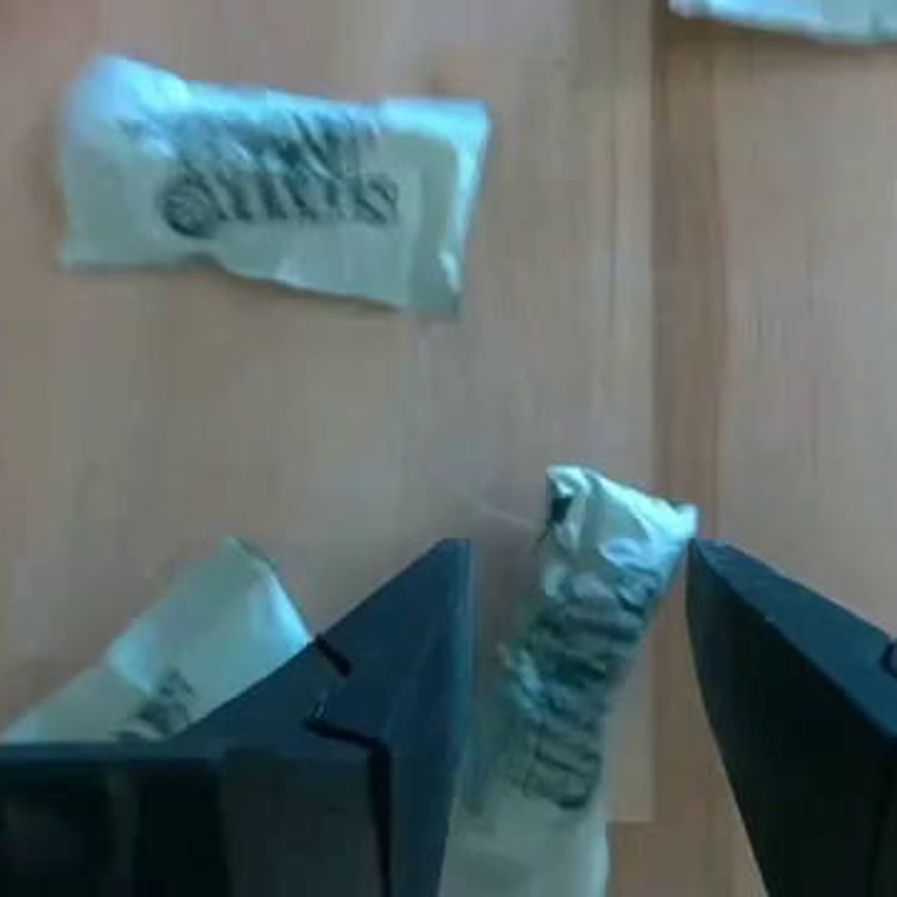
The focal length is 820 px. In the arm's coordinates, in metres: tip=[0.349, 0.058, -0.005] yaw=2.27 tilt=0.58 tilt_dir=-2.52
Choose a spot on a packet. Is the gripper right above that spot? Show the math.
Packet: pixel (576, 634)
Going straight down, the gripper lands at: (597, 583)
Error right in the picture ≈ -0.004 m
Error up in the picture ≈ -0.006 m
Picture right, in the arm's axes = (cos(yaw), sin(yaw)) = (cos(2.27), sin(2.27)) = (-0.644, 0.765)
Picture up, in the arm's axes = (-sin(yaw), cos(yaw)) = (-0.765, -0.644)
Move = error right * picture right + error up * picture up = -0.004 * (-0.644, 0.765) + (-0.006) * (-0.765, -0.644) = (0.007, 0.001) m
New position = tip + move = (0.349, 0.058) + (0.007, 0.001) = (0.356, 0.059) m
Length of the move = sqrt(0.007^2 + 0.001^2) = 0.007 m
Lined up (within 0.02 m)? 0.007 < 0.02, so yes
